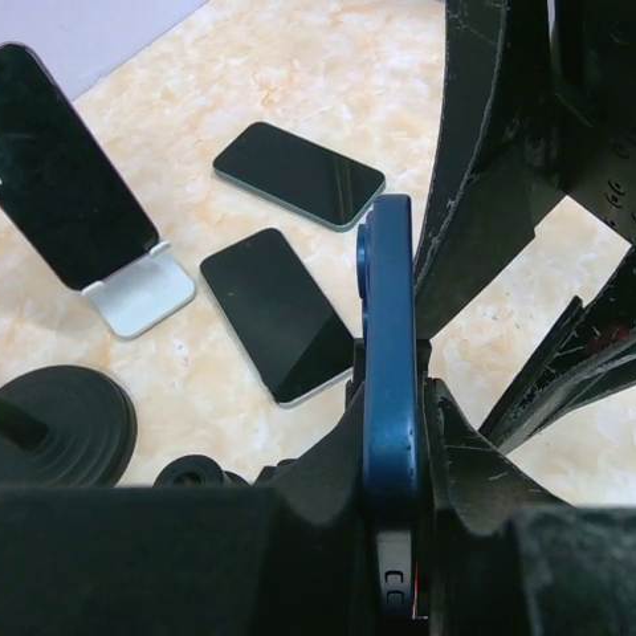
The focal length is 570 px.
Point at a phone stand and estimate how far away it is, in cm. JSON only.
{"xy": [149, 290], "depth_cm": 43.7}
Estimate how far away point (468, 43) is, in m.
0.128
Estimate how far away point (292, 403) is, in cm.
38.9
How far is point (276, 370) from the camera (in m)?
0.399
